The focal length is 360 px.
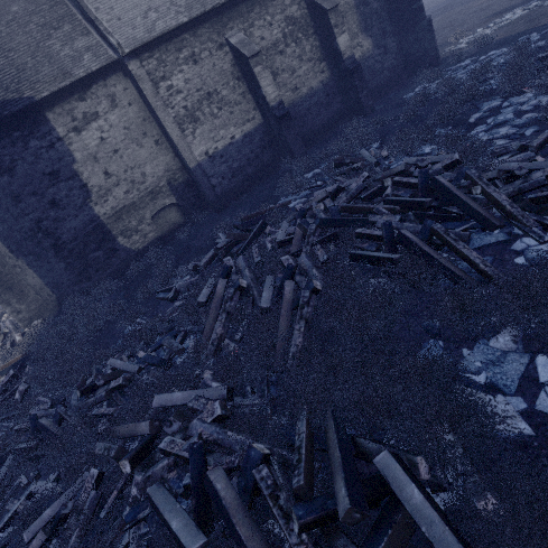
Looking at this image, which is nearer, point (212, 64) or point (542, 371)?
point (542, 371)

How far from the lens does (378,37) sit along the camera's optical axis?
1772 centimetres

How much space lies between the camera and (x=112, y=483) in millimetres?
5521

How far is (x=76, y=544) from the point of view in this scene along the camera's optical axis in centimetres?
498

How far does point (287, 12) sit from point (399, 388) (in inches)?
652

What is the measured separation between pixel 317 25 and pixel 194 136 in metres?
7.66

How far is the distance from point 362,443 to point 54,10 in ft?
58.0

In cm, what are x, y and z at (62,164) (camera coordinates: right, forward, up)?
(-802, 1296, 416)

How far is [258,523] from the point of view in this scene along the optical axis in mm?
4100

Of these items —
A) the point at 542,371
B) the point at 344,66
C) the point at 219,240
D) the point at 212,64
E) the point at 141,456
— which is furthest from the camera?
the point at 344,66

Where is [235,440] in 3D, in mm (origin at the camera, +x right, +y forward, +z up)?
(-539, 5004, -2285)

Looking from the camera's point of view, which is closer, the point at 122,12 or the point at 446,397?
the point at 446,397

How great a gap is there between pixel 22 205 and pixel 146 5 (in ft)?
29.2

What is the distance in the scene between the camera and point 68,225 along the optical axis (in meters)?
13.6

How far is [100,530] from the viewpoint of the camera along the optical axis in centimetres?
504

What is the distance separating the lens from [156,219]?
51.3ft

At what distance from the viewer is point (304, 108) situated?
16.6 meters

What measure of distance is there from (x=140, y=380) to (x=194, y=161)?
1005 cm

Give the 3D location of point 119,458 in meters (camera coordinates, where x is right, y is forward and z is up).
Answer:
(-2.42, 5.56, -2.86)

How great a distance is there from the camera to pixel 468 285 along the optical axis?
5.54m

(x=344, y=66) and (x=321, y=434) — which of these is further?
(x=344, y=66)

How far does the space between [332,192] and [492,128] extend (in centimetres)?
456

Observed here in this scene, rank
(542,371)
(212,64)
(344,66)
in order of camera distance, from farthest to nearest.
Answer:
(344,66)
(212,64)
(542,371)
